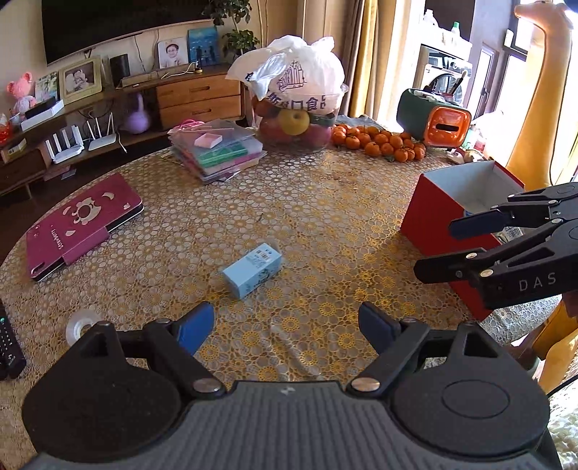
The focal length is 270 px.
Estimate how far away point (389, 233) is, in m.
0.412
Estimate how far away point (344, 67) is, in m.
1.366
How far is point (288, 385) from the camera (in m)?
0.060
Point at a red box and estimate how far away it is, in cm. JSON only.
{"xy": [466, 196], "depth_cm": 45.8}
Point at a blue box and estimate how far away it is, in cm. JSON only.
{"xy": [262, 263], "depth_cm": 32.1}
